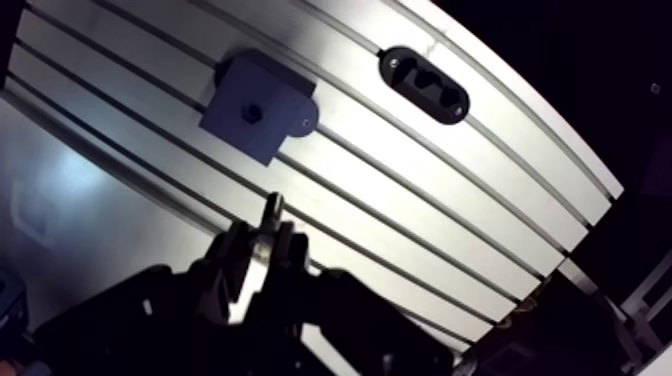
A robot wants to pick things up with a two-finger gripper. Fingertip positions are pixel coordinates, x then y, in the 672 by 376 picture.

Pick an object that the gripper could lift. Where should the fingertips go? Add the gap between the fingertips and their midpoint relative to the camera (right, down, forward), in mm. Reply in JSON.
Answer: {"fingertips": [[226, 67], [306, 119]], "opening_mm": 90, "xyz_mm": [-61, -97, 340]}

